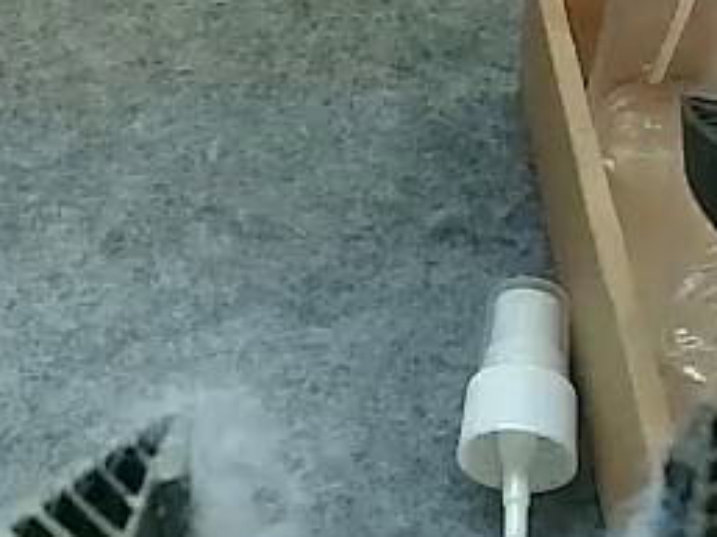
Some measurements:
Seen from the camera, the surface at (73, 198) lies at a depth of thirty centimetres.
The surface at (548, 457) sits twenty-four centimetres from the camera.
From the look of it, the surface at (687, 390) is twenty-seven centimetres from the camera.
In this image, the depth of the surface at (301, 449) is roughly twenty-six centimetres.
In this photo, of the surface at (490, 299) and the surface at (607, 388), the more distant one is the surface at (490, 299).
